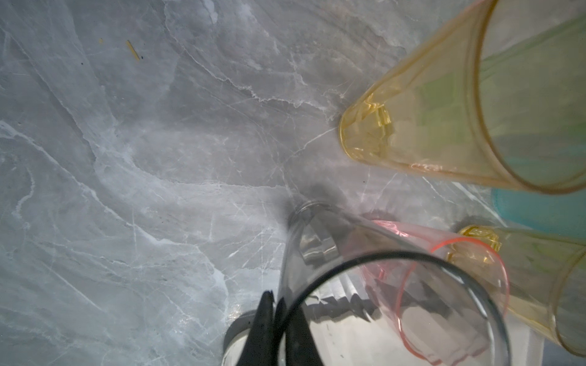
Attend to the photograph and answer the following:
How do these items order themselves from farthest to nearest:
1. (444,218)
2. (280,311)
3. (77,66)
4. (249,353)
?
(444,218)
(77,66)
(280,311)
(249,353)

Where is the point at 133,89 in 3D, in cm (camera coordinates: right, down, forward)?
(-14.0, -7.7, 17.4)

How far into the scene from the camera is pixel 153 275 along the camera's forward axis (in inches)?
7.39

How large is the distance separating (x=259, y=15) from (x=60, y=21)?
164 millimetres

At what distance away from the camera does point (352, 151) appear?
193 millimetres

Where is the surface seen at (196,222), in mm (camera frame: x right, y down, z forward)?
(-92, 36, 192)

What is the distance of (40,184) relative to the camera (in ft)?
0.538

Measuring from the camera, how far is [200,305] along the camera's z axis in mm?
198

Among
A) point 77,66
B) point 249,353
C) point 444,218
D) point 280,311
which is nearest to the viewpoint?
point 249,353

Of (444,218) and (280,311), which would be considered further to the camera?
(444,218)

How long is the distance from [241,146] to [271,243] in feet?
0.311

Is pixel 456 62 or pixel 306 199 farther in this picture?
pixel 306 199

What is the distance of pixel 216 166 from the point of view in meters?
0.192

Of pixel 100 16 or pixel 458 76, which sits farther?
pixel 100 16

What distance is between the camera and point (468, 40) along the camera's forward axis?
0.076 m

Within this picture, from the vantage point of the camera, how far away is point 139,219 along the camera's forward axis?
18.2cm

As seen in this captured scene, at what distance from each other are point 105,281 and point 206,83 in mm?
194

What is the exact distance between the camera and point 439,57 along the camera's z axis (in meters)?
0.089

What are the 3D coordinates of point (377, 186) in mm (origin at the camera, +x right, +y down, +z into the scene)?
(89, 4, 226)

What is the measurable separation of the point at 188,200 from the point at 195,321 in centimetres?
11.4

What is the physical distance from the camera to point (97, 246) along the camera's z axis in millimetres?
176

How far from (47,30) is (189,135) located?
0.437ft

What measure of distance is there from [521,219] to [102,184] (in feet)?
1.368
